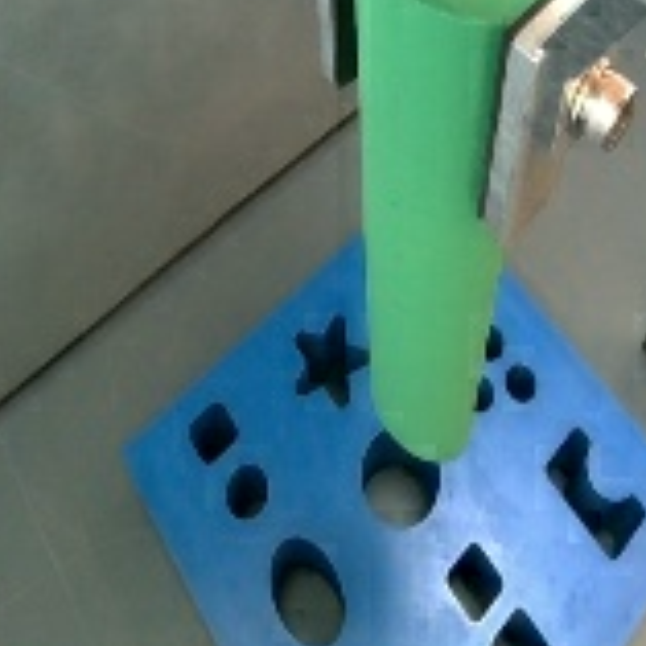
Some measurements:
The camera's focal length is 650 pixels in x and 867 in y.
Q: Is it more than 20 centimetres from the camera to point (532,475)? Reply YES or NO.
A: YES
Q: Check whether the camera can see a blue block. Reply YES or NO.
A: YES
